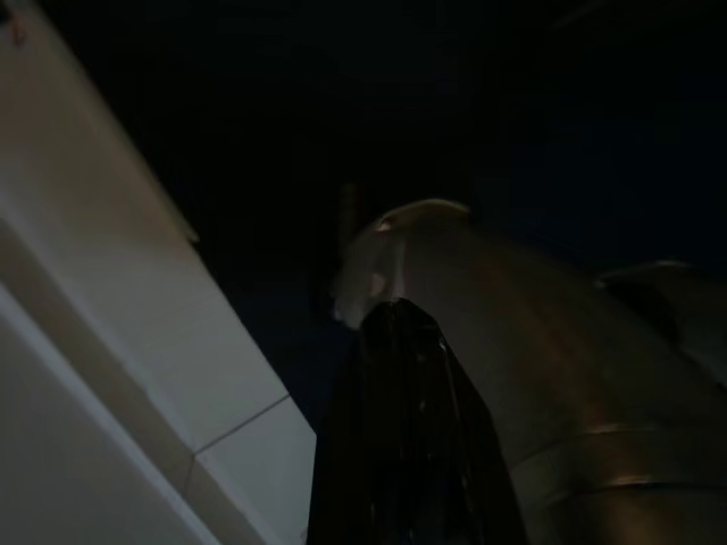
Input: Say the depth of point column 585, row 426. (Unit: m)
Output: 0.111 metres, roughly.
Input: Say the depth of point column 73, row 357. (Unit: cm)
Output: It's 55.2 centimetres away.
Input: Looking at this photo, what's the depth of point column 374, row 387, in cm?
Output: Maybe 7.9 centimetres.
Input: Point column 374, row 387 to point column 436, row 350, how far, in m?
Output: I'd say 0.015 metres.
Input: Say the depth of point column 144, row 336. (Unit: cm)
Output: 60.2 centimetres from the camera.
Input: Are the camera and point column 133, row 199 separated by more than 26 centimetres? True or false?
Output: True
